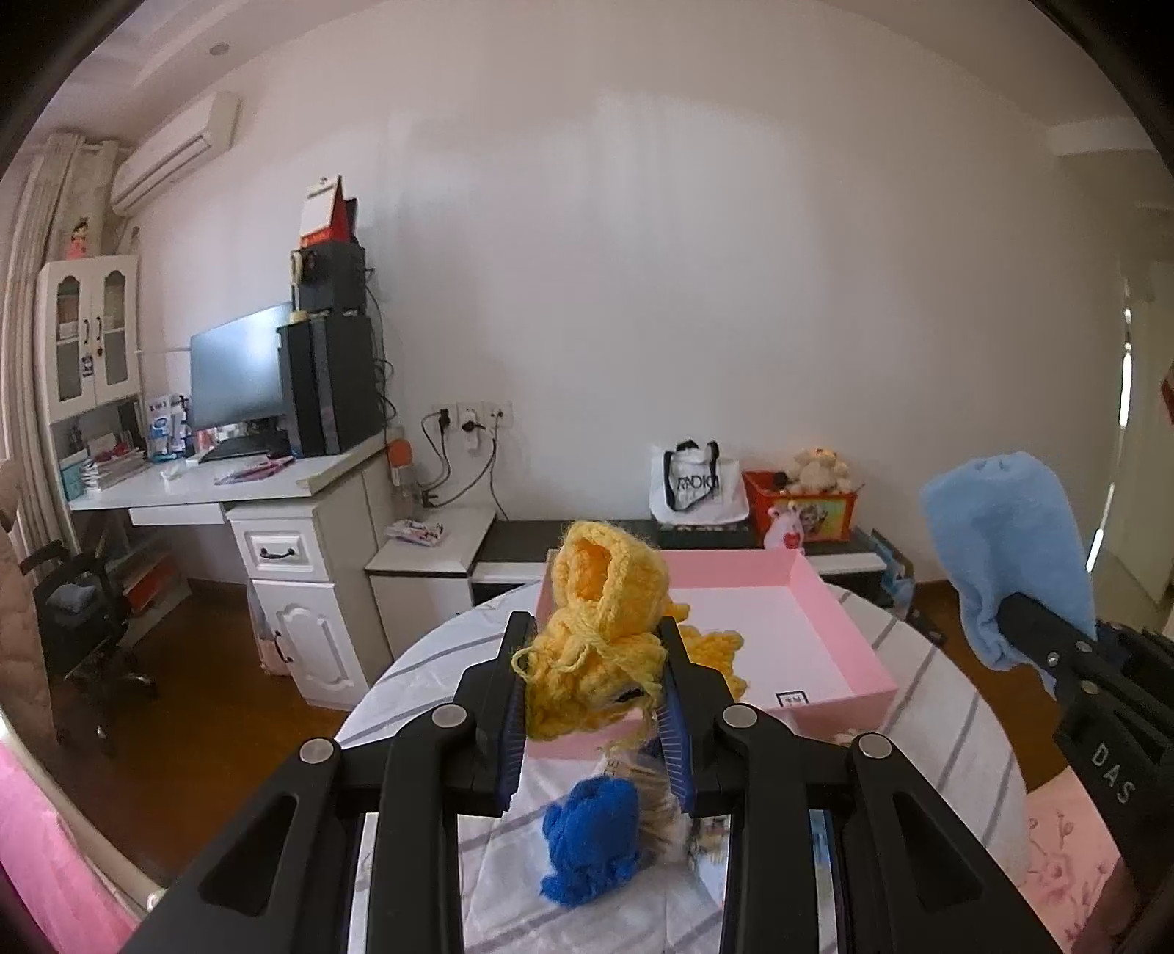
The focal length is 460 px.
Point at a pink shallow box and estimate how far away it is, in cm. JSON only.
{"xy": [805, 660], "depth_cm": 41.6}
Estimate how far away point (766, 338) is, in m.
1.47
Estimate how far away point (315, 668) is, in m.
1.26
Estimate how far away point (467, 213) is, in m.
1.28
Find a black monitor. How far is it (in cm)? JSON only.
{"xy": [234, 359], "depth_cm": 126.5}
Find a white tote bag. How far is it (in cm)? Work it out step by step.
Position in the image: (695, 488)
Endpoints: (699, 447), (699, 525)
Size in the image = 525 - 447 = 78 px
True size ~ 25.5 cm
Distance from the camera = focal length * true size / size in the image = 460 * 25.5 / 78 = 150.4 cm
